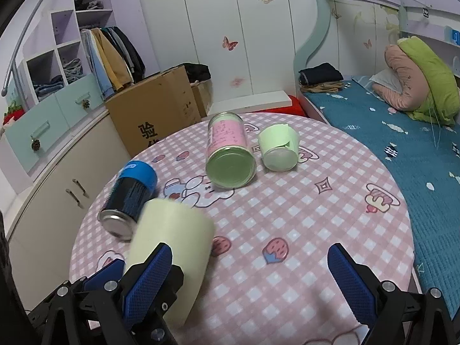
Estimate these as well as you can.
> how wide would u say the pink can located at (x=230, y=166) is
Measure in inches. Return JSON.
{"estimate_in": 2.3}
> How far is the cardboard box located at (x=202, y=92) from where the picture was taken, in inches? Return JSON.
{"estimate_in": 51.9}
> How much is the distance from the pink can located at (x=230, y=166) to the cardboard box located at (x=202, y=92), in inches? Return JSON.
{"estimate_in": 51.8}
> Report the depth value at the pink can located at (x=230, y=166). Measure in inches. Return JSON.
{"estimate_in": 10.0}
